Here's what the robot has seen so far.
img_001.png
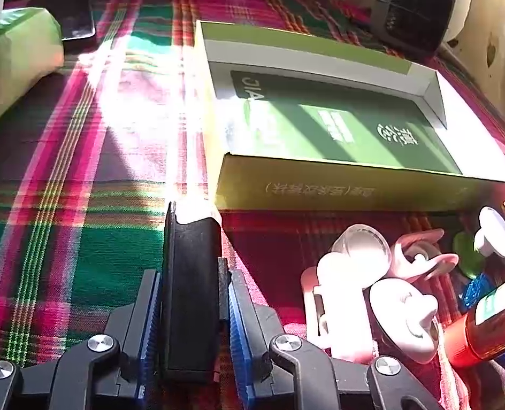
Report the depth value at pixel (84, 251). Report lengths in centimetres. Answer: 12.4 centimeters
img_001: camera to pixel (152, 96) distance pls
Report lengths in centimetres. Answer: 19.8 centimeters
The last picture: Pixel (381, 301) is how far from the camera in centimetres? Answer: 12.6 centimeters
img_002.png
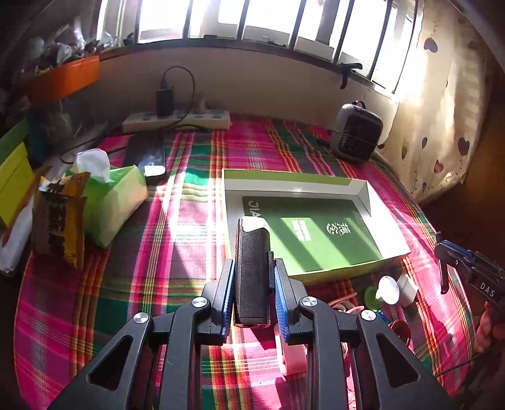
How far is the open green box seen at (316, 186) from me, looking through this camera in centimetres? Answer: 28.0 centimeters
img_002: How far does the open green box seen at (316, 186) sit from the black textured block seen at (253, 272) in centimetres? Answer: 21.3 centimeters
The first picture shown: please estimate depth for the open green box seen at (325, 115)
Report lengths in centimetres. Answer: 22.7 centimeters
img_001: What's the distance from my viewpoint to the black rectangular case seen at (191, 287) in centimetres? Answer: 10.2 centimeters
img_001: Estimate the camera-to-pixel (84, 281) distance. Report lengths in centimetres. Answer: 11.7 centimeters
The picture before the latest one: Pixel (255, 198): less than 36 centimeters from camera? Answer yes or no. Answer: Yes
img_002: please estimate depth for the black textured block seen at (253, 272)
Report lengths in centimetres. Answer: 10.5 centimeters
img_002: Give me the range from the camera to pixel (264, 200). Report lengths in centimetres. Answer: 26.2 centimeters
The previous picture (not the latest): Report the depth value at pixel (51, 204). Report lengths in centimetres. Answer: 13.3 centimeters
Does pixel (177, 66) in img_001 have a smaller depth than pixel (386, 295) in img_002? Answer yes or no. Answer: No
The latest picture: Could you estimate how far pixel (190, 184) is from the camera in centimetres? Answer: 25.8 centimeters
